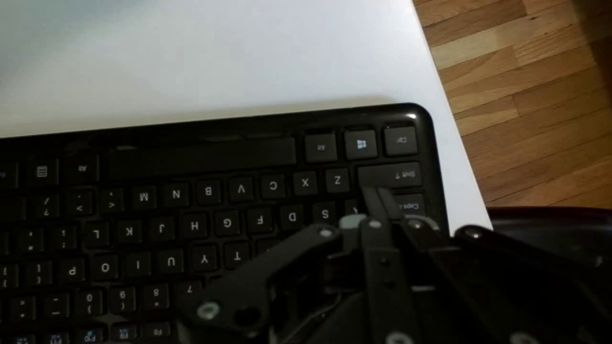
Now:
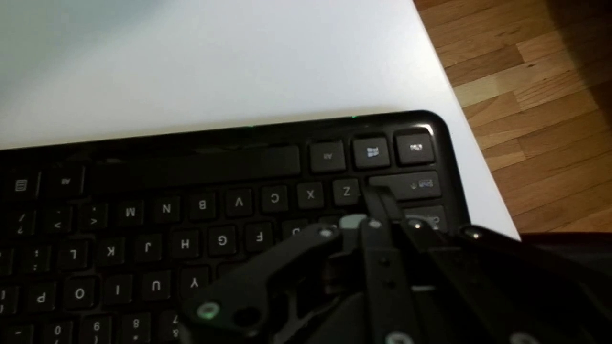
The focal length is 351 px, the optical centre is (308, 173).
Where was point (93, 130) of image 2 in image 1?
[102, 116]
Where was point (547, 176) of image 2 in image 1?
[537, 133]
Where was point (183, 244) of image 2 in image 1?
[193, 226]
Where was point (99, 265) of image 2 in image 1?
[119, 243]
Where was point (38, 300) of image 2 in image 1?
[70, 272]
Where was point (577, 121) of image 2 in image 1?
[574, 78]
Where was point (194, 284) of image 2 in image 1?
[204, 260]
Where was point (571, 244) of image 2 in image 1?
[538, 218]
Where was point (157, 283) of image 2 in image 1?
[171, 259]
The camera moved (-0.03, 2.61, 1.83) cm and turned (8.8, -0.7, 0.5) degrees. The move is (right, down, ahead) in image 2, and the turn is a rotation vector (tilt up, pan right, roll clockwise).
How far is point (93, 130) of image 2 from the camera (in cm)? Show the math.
Match in image 1: (102, 116)
Lens distortion: small
Corrected for the turn = (102, 116) rotated by (-8.8, 0.7, -0.5) degrees = (110, 172)
Parallax in y = 172 - 130 = 42 px
Pixels from centre = 172 - 173 = -1 px
Depth = (focal length × move down - pixels from centre × move ahead) / parallax = (351 × 2.61 - (-1) × 1.83) / 42 = (916.11 - (-1.83)) / 42 = 917.94 / 42 = 21.9 cm
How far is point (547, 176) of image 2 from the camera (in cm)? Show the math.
Match in image 1: (537, 133)
Lens distortion: small
Corrected for the turn = (537, 133) rotated by (-8.8, 0.7, -0.5) degrees = (542, 185)
Parallax in y = 185 - 176 = 9 px, too small to triangulate
Estimated depth ≈ 93.5 cm
